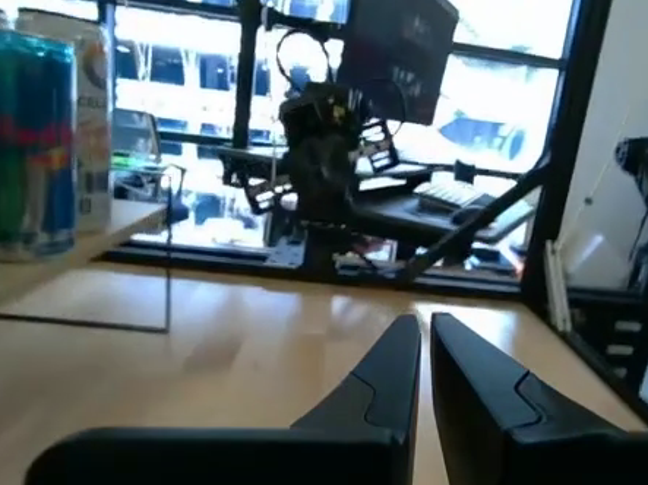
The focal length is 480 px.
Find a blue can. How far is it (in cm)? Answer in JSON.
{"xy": [22, 63], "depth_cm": 26.4}
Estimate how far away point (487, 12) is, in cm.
320.7
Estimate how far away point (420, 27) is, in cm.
129.6
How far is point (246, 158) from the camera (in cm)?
56.2
